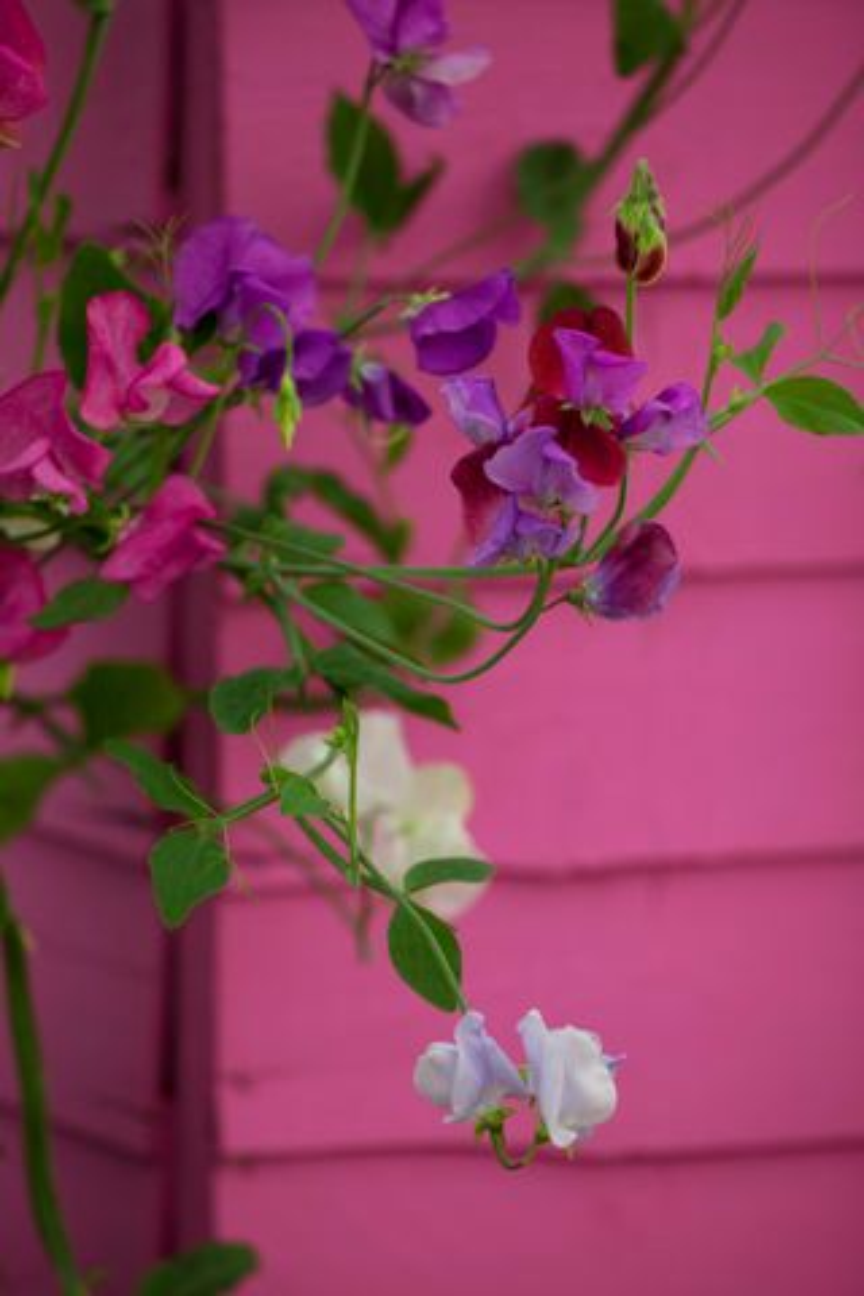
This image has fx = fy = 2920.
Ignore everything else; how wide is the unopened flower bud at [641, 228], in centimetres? The unopened flower bud at [641, 228]: about 1.2 cm.
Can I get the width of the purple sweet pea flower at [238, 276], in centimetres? It's about 3.8 cm across.
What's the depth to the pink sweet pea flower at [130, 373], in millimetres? Roughly 751 mm.
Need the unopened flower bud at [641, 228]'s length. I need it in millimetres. Maybe 30 mm.
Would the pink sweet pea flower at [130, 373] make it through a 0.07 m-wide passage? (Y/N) Y
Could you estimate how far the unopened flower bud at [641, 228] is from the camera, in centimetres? The camera is 69.4 cm from the unopened flower bud at [641, 228].
